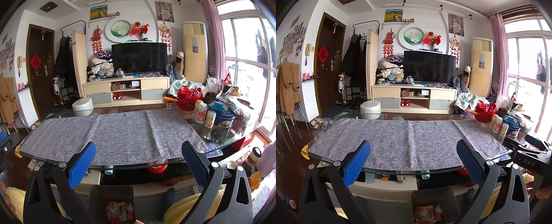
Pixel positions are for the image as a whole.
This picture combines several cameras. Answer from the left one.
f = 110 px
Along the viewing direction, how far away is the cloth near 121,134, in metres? Its depth is about 0.474 m.
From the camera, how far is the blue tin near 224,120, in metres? Close to 0.433 m.
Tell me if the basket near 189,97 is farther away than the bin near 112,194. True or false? true
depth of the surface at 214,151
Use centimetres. Maybe 47.0 cm.
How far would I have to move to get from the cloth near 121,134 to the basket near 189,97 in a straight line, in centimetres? Roughly 47.9 cm in a straight line.
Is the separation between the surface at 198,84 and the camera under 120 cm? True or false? false
